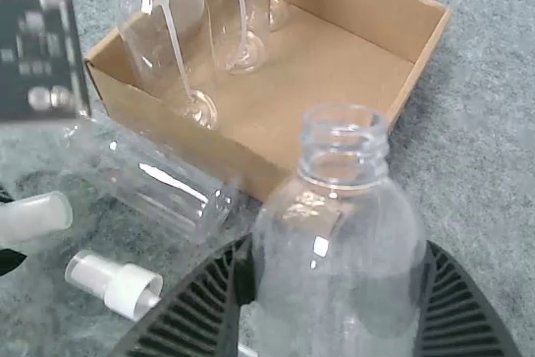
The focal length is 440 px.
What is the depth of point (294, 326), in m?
0.128
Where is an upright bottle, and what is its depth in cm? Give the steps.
Location: (339, 237)
Opposite edges: (253, 259), (422, 259)
Apparent size = 422 - 253 = 169 px
Real size: about 4.8 cm
Depth = focal length * real size / apparent size = 440 * 4.8 / 169 = 12.5 cm
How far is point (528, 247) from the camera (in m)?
0.271
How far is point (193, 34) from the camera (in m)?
0.226
